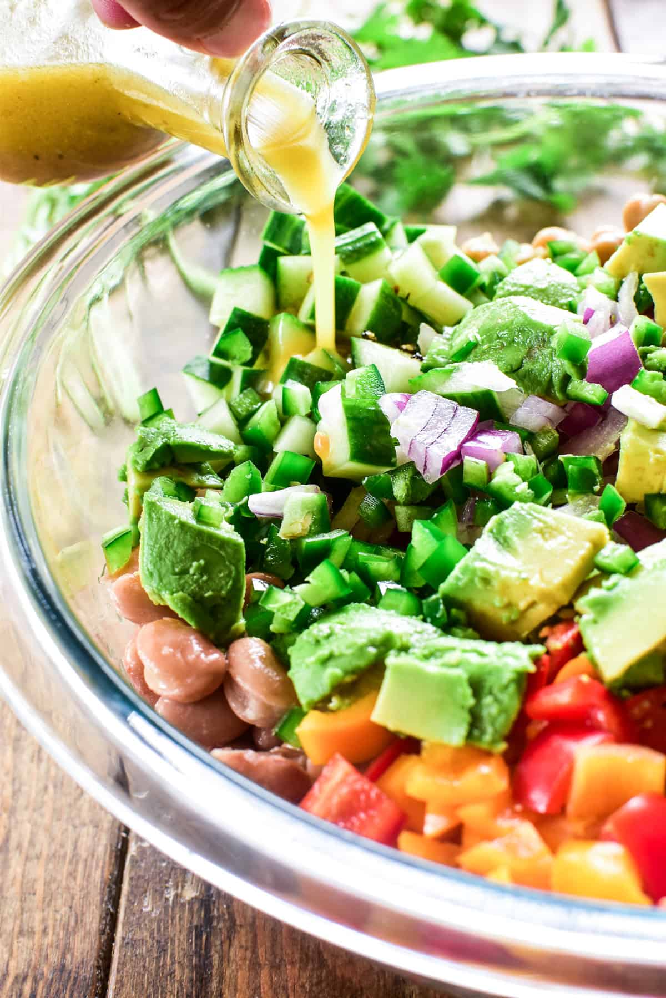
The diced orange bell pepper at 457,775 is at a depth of 20.7 cm.
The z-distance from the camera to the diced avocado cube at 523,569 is 22.3 cm.
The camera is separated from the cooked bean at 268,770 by 22.1 cm.
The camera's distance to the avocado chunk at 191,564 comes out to 23.8 cm.
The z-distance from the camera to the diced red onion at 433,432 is 25.8 cm.
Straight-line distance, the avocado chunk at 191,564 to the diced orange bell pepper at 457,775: 5.9 cm.
